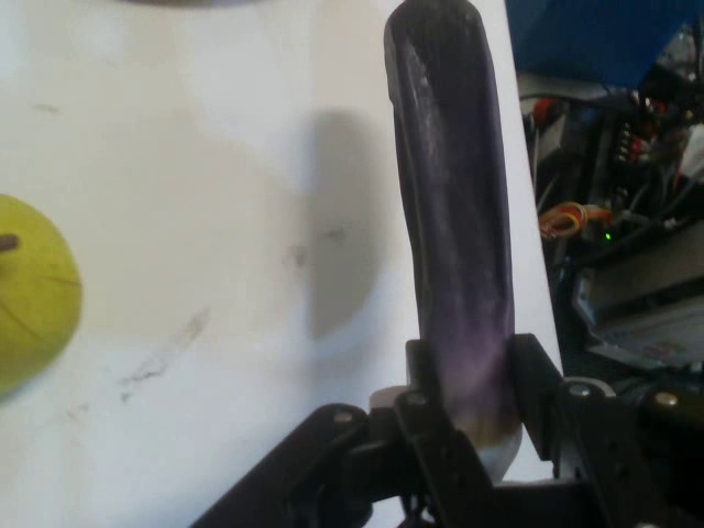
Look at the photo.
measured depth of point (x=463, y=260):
0.180 metres.
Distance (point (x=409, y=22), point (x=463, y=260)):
0.068 metres.
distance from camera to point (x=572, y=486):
0.110 metres.
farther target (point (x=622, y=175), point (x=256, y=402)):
Point (x=622, y=175).
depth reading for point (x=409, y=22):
0.186 metres.
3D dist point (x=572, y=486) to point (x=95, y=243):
0.235 metres.
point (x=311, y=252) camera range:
0.311 metres.
